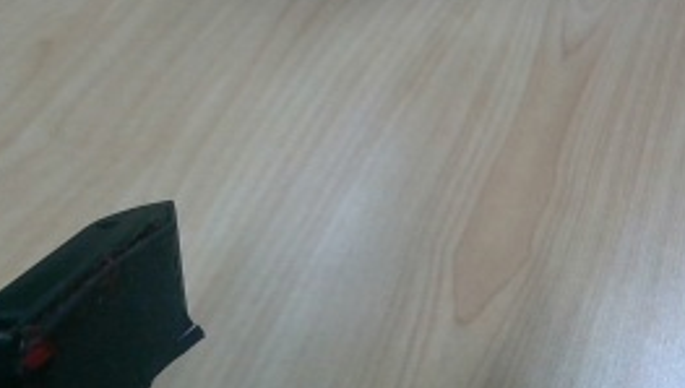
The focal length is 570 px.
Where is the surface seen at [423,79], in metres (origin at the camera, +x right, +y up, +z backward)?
(0.034, 0.047, -0.232)

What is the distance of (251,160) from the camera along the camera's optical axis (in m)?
0.218

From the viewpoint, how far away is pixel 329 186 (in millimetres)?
206

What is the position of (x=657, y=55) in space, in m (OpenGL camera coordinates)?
(0.130, 0.057, -0.223)

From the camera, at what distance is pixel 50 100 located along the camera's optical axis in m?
0.252

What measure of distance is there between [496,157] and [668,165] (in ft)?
0.200

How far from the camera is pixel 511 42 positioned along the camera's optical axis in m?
0.238

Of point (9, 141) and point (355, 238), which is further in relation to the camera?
point (9, 141)

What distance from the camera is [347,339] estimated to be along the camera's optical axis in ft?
0.565

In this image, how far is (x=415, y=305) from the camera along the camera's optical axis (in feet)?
0.576

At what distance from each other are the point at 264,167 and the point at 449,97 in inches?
3.06

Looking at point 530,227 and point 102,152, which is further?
point 102,152

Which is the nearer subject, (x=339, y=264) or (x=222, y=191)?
(x=339, y=264)

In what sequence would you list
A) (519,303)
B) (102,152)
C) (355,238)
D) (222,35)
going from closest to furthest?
(519,303), (355,238), (102,152), (222,35)

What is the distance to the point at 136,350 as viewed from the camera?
0.075 meters

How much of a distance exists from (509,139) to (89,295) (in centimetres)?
17.1

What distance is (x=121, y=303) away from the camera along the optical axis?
0.238 feet

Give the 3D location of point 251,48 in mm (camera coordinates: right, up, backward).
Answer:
(-39, 64, -256)

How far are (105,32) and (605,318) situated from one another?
0.246 m

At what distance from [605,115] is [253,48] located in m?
0.150

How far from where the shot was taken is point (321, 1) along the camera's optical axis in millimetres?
269

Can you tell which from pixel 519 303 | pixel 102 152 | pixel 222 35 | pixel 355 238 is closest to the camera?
pixel 519 303

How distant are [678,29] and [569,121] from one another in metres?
0.074
